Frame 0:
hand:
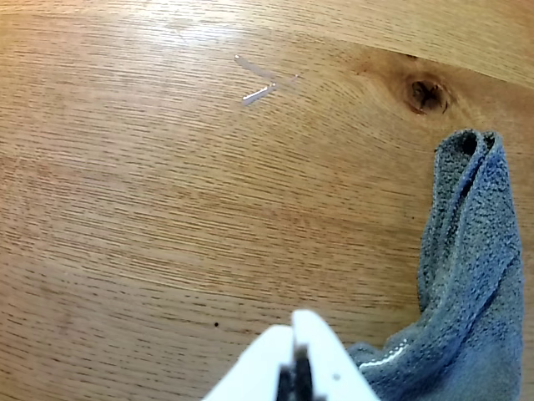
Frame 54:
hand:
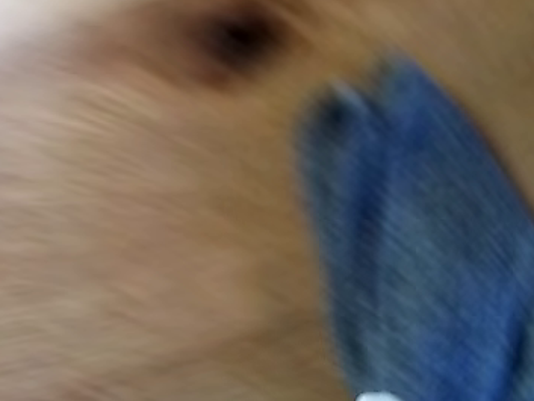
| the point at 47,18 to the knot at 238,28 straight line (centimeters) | 5.3 |
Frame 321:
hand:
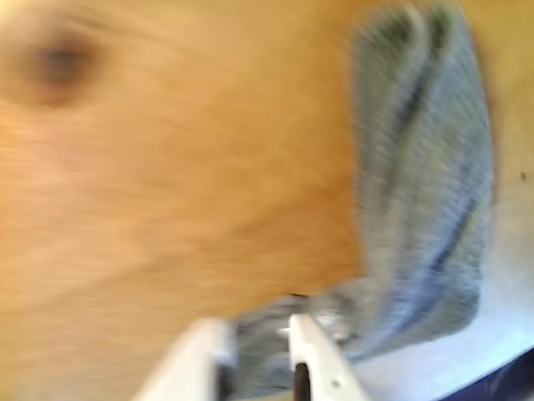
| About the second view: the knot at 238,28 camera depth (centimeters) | 17.9 |
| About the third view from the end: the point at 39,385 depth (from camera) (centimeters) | 9.2 |
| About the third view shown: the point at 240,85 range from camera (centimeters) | 16.1 |
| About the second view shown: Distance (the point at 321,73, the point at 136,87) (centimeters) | 4.9 |
